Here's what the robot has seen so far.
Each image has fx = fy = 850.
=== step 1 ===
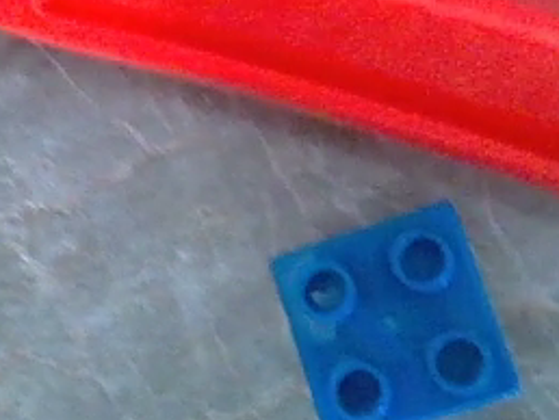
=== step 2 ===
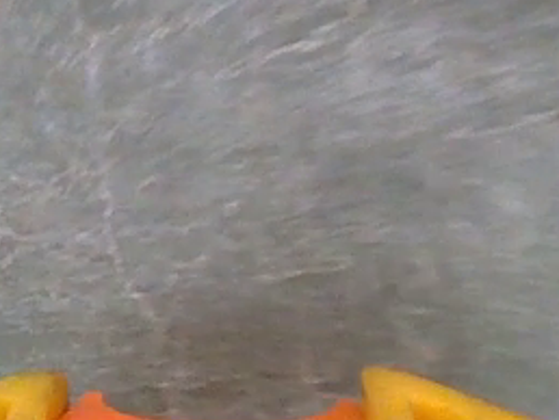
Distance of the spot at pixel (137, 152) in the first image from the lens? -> 16.7 centimetres
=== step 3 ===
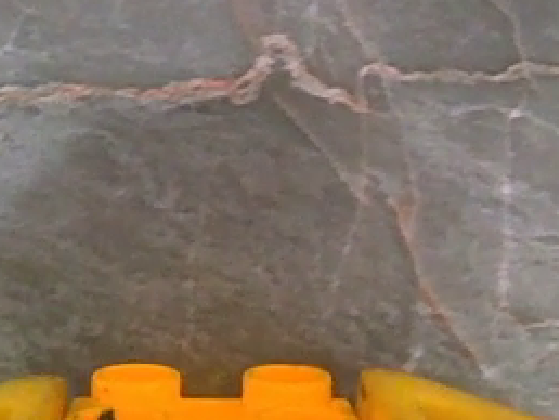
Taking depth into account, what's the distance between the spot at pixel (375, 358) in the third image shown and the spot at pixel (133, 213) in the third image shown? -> 3.3 centimetres
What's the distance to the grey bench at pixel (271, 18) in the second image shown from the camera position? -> 13.1 centimetres
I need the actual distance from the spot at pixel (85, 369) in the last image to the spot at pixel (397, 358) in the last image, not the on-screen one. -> 3.6 centimetres
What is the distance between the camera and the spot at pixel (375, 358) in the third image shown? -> 10.2 centimetres
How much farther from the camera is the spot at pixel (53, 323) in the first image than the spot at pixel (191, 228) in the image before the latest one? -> 3.6 centimetres
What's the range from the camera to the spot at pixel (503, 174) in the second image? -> 12.9 centimetres
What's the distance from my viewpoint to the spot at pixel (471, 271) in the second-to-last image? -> 12.9 centimetres
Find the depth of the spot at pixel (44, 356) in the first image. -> 16.8 centimetres
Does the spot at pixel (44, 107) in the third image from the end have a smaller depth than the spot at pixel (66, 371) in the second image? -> Nope
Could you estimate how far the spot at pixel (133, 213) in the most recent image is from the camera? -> 9.9 centimetres
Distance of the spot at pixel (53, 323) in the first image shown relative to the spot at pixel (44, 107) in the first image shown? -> 4.3 centimetres
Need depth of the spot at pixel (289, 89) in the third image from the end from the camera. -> 13.0 centimetres
